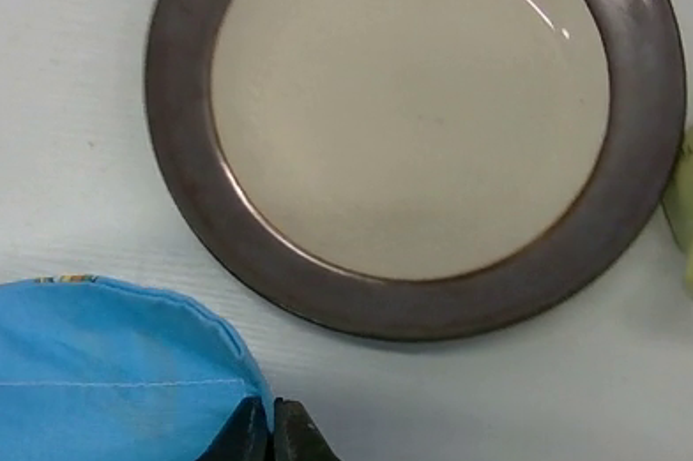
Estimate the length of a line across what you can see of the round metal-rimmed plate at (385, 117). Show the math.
Physical size: about 22.0 cm
Opposite edges: (149, 117), (683, 117)
Size in pixels = 683 - 149 = 534 px
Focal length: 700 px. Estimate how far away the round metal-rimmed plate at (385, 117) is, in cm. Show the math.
Depth = focal length * physical size / size in pixels = 700 * 22.0 / 534 = 28.8 cm
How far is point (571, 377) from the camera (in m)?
0.302
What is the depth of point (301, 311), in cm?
27.5
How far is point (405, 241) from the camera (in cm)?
30.7
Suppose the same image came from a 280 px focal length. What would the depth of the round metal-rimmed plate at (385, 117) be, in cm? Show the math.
Depth = focal length * physical size / size in pixels = 280 * 22.0 / 534 = 11.5 cm
